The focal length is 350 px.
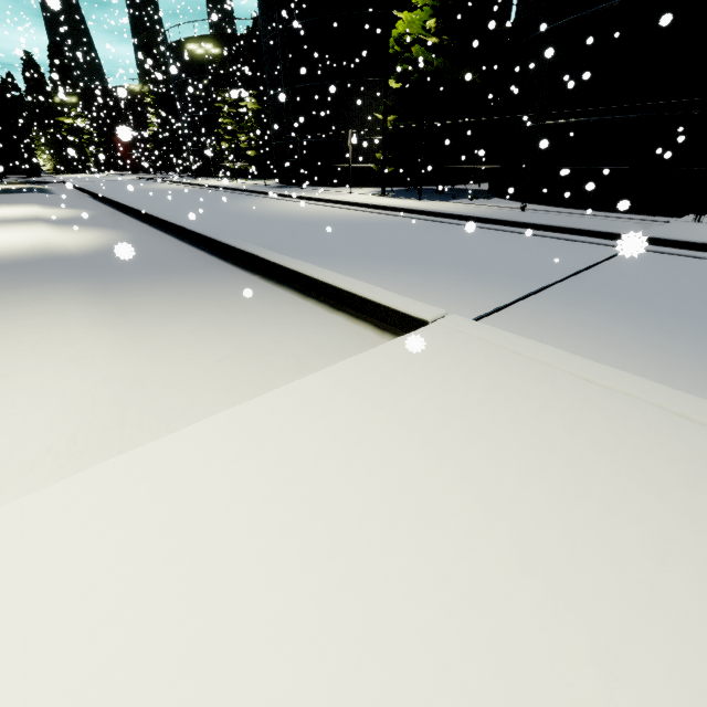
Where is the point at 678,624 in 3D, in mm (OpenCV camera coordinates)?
(1341, 1118, 1457)

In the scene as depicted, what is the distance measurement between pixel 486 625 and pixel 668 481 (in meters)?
1.49

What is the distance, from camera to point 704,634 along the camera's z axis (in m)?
1.42

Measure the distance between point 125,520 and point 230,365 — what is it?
96.4 inches

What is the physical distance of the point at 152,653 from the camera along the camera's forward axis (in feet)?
4.56

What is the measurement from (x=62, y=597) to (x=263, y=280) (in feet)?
20.6

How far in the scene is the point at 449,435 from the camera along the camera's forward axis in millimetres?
2453

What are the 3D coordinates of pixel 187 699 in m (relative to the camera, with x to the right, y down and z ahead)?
(-0.60, 1.24, 1.27)

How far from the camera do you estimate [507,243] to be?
9039 millimetres

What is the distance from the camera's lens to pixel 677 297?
5504mm

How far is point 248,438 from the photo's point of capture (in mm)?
2473

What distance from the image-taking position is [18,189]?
91.1 ft

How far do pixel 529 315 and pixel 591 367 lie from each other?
1.97 m

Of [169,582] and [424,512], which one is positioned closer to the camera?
[169,582]

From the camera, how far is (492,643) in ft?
4.65

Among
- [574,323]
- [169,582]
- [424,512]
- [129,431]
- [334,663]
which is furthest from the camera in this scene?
[574,323]

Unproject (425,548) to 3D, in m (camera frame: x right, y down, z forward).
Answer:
(0.36, 0.96, 1.75)

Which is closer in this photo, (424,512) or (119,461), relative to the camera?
(424,512)

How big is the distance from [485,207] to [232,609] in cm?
1607

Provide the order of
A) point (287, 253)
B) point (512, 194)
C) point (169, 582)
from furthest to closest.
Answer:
point (512, 194) > point (287, 253) > point (169, 582)

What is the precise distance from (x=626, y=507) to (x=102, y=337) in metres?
5.44

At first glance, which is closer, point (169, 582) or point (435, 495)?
point (169, 582)

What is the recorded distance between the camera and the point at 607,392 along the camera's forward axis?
2879 millimetres
